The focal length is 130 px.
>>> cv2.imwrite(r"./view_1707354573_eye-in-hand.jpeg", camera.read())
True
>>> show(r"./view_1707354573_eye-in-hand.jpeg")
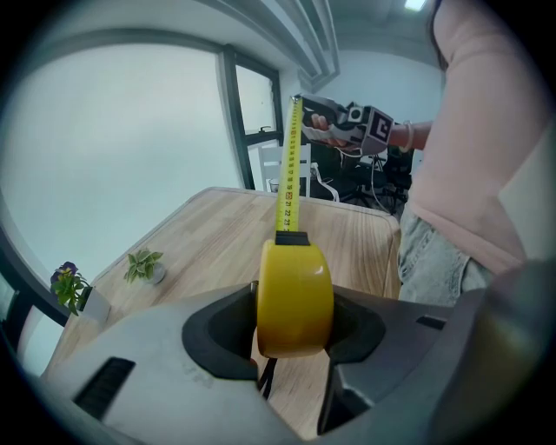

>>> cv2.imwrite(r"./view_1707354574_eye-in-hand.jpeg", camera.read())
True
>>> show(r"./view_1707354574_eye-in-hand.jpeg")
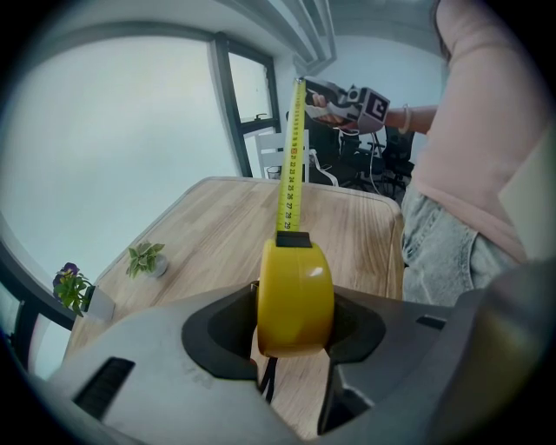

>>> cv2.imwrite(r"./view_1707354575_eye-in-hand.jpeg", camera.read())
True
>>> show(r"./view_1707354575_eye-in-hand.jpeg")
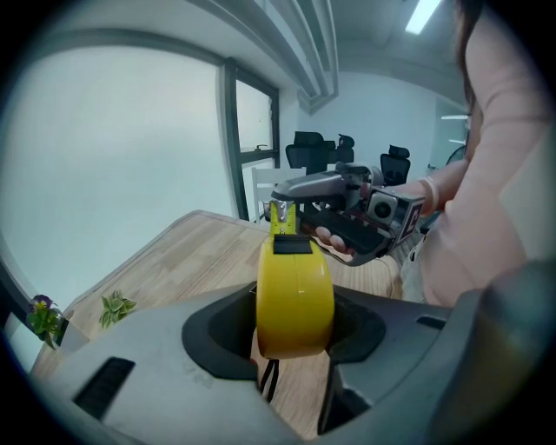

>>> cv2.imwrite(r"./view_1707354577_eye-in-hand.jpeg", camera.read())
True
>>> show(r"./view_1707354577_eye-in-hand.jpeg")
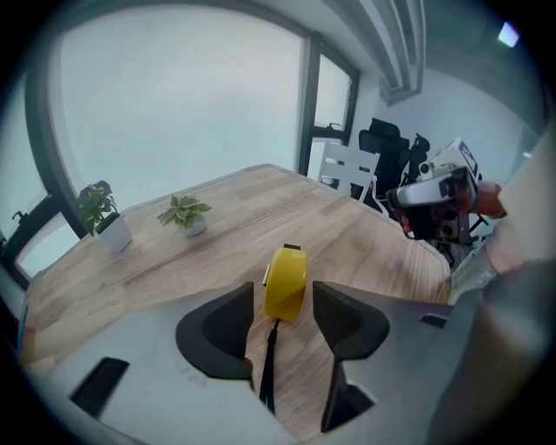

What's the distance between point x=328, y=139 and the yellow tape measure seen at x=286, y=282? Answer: roughly 161.3 centimeters
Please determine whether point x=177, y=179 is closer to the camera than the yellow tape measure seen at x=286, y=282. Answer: no
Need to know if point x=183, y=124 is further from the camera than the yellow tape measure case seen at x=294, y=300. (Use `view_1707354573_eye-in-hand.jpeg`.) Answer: yes
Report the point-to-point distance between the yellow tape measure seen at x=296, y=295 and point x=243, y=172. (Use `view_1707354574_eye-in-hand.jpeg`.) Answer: roughly 134.1 centimeters
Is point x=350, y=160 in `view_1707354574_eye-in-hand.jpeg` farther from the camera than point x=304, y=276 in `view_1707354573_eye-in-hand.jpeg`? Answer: yes
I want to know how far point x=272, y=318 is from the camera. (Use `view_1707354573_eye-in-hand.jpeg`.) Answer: roughly 6.2 centimeters
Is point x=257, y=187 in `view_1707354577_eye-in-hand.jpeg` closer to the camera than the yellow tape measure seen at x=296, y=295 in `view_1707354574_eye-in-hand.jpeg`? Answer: no
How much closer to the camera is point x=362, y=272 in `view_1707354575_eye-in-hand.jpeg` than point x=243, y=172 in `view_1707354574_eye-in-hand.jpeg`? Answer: 96.9 centimeters
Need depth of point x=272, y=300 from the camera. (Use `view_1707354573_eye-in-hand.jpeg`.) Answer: roughly 6.5 centimeters
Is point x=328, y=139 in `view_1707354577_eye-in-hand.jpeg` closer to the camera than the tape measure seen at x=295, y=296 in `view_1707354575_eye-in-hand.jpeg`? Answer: no
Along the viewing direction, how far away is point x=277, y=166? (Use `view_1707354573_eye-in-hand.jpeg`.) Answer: roughly 89.7 centimeters
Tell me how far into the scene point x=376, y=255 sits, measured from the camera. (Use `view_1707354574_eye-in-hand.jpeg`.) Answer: roughly 20.7 centimeters
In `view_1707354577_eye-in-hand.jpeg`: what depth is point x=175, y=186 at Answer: roughly 63.0 centimeters
